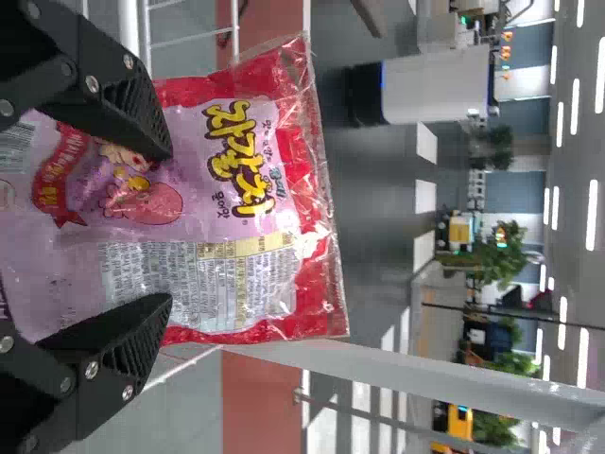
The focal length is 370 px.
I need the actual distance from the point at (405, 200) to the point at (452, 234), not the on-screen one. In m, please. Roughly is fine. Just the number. 2.7
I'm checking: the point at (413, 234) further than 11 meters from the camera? No
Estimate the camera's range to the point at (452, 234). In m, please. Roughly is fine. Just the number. 7.0
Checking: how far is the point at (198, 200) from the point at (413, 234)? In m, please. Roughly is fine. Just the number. 5.3
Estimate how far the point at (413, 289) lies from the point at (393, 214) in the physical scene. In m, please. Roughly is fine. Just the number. 1.5
